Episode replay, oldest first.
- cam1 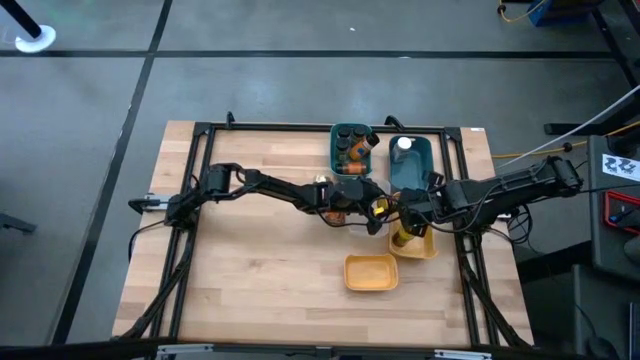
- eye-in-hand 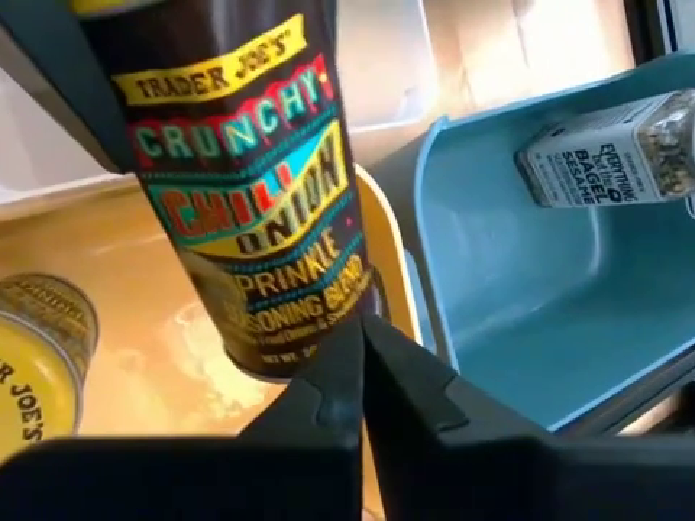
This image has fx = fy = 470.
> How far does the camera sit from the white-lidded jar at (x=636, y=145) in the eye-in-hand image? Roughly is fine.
234 millimeters
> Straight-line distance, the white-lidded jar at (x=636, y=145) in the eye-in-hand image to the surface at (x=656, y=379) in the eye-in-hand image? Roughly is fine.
196 millimeters
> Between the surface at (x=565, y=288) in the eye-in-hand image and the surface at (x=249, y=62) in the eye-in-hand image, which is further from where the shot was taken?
The surface at (x=565, y=288) in the eye-in-hand image
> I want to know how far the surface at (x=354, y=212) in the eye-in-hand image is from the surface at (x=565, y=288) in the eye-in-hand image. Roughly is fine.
256 millimeters
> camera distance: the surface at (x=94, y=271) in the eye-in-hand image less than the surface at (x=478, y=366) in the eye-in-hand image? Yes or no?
Yes
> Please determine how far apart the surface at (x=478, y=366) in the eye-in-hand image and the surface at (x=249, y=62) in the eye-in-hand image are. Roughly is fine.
229 millimeters
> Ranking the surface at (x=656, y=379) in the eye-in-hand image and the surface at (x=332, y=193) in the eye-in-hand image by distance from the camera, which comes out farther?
The surface at (x=656, y=379) in the eye-in-hand image
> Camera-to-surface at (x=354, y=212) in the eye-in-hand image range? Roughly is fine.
111 millimeters
